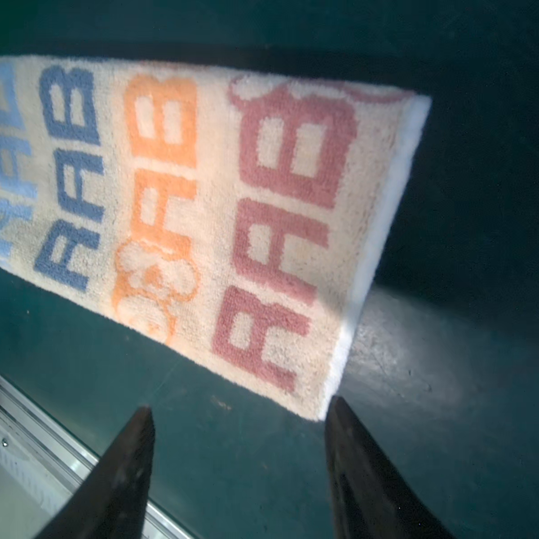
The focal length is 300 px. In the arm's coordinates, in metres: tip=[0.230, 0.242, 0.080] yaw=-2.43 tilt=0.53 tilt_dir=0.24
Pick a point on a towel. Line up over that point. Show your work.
Towel: at (190, 197)
Spot straight below the gripper: (270, 351)
Offset right in the picture ≈ -0.041 m
Offset up in the picture ≈ 0.062 m
Picture right, in the arm's axes = (cos(yaw), sin(yaw)) = (cos(-2.43), sin(-2.43)) = (-0.757, -0.653)
Picture up, in the arm's axes = (-sin(yaw), cos(yaw)) = (0.653, -0.757)
Move = offset right × picture right + offset up × picture up = -0.041 × (-0.757, -0.653) + 0.062 × (0.653, -0.757) = (0.072, -0.020) m
Goal = tip + move = (0.230, 0.242) + (0.072, -0.020) = (0.302, 0.222) m
Length of the move = √(0.072² + (-0.020)²) = 0.075 m
Lined up before moving (within 0.02 m)? 0.075 ≥ 0.02, so no
